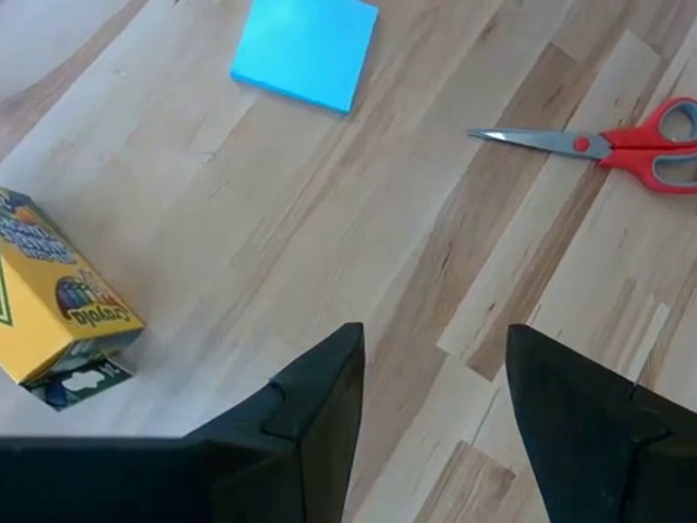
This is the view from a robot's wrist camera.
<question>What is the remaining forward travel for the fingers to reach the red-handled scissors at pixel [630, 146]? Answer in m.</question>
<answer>0.251 metres or so.</answer>
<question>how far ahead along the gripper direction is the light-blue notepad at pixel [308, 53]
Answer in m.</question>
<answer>About 0.234 metres.</answer>
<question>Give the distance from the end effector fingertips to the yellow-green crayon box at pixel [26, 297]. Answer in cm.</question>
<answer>Around 18.6 centimetres, I'd say.</answer>
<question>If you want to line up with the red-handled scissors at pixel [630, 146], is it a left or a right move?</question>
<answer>That's right.</answer>
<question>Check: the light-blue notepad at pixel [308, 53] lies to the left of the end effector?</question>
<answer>Yes.</answer>
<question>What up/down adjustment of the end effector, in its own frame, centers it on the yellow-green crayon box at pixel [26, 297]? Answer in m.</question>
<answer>You'd move 0.023 metres down.</answer>
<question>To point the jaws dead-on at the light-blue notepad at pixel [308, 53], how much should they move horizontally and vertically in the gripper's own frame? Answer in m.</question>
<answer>It's 0.071 metres left and 0.081 metres up in the gripper's frame.</answer>
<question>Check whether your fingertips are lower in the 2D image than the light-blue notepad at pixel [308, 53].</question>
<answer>Yes.</answer>
